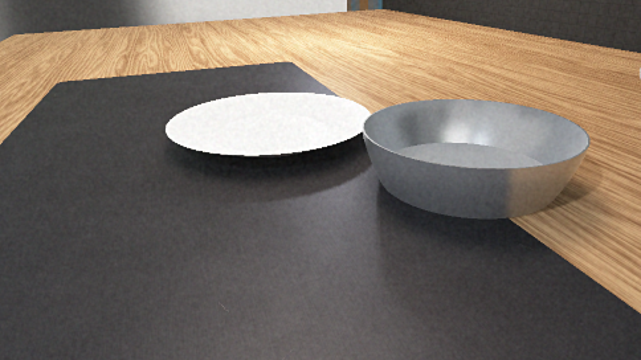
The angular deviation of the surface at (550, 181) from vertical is 17 deg.
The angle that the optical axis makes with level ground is 25 deg.
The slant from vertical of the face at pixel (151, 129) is 90 deg.
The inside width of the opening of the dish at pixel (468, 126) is 14.5 centimeters.
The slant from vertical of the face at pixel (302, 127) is 90 deg.
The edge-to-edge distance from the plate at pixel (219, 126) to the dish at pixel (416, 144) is 2.1 centimeters.
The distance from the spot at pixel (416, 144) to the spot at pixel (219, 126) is 19.1 centimeters.
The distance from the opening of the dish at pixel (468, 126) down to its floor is 3.4 centimeters.
